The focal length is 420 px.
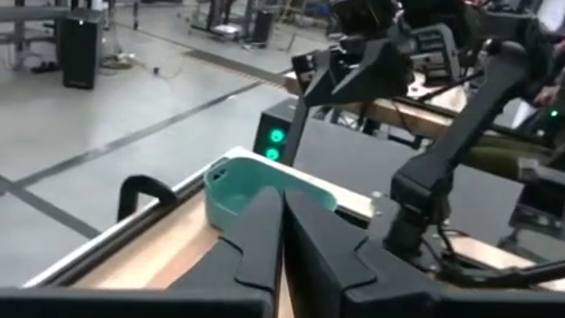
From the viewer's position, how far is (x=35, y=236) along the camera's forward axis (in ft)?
5.73

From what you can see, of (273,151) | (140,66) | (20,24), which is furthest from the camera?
(140,66)

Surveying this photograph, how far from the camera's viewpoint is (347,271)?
64 millimetres

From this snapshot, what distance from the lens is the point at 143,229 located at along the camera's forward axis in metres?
0.64

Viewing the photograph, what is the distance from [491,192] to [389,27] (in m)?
1.40

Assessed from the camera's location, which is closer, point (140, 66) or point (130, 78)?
point (130, 78)

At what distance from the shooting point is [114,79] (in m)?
3.77

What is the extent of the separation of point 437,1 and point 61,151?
8.153 feet

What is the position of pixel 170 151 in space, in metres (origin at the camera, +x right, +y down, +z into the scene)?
(-0.754, -0.053, 2.782)

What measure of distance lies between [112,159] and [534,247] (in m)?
2.24

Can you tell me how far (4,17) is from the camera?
3.05 m

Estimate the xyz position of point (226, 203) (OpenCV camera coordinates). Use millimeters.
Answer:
(-101, 79, 755)

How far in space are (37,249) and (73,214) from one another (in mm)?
282

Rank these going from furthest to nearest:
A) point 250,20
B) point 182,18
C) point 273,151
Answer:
point 182,18 > point 250,20 > point 273,151

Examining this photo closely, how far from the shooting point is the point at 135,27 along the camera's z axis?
215.77 inches

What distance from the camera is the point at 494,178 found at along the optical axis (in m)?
1.62

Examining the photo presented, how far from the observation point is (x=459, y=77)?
0.41m

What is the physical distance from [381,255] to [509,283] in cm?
73.2

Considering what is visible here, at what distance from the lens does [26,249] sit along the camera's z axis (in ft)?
5.46

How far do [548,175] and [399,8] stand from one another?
5.384ft

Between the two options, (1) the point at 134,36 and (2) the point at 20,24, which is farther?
(1) the point at 134,36

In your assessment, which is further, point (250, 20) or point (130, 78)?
point (250, 20)

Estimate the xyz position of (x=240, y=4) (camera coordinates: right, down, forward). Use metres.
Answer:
(-0.607, -2.243, 5.952)
